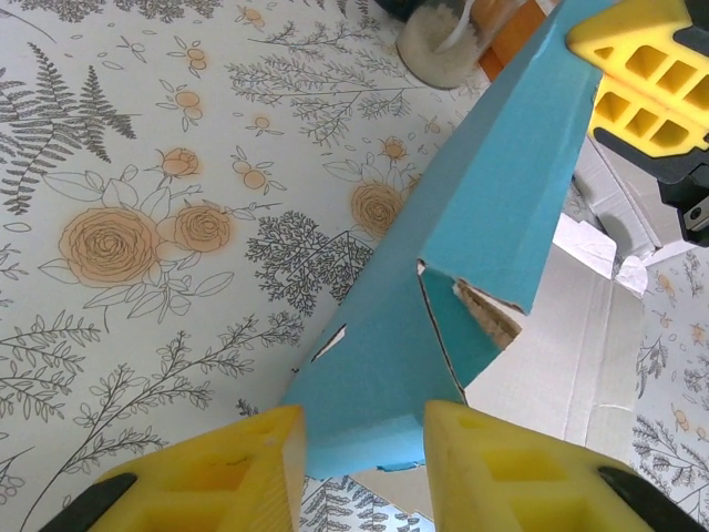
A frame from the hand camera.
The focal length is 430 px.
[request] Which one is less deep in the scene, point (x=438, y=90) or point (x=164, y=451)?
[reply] point (x=164, y=451)
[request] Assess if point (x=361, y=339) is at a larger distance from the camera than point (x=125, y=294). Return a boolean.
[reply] false
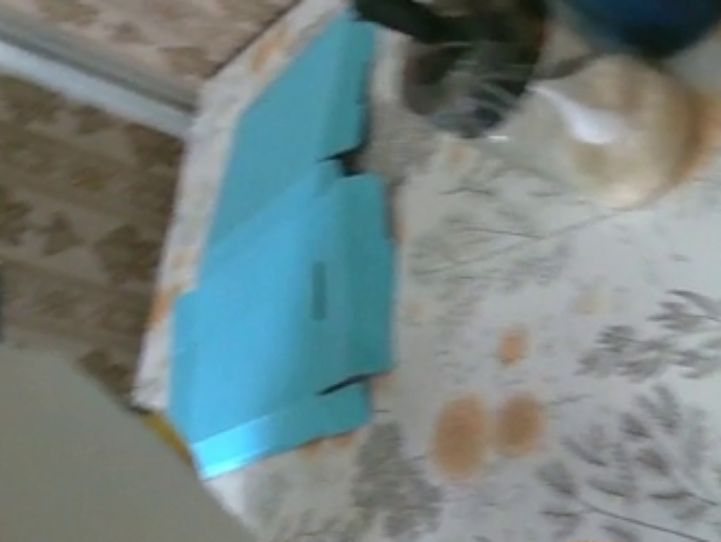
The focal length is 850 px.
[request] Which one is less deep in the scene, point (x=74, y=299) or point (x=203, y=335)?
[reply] point (x=203, y=335)
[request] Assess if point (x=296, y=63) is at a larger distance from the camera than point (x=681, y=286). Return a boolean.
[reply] true
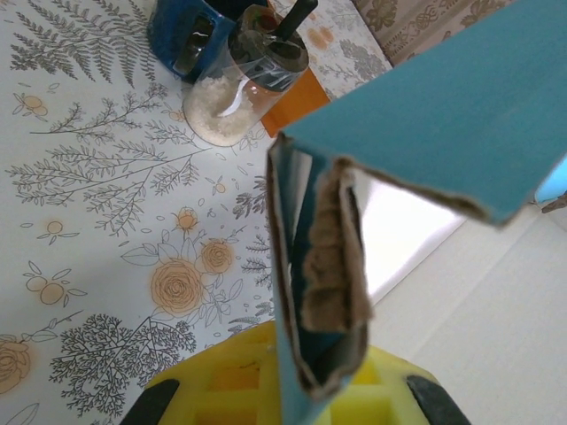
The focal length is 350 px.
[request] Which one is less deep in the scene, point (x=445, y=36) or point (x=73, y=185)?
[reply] point (x=73, y=185)
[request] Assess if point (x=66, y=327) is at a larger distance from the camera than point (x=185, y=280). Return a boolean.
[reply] false
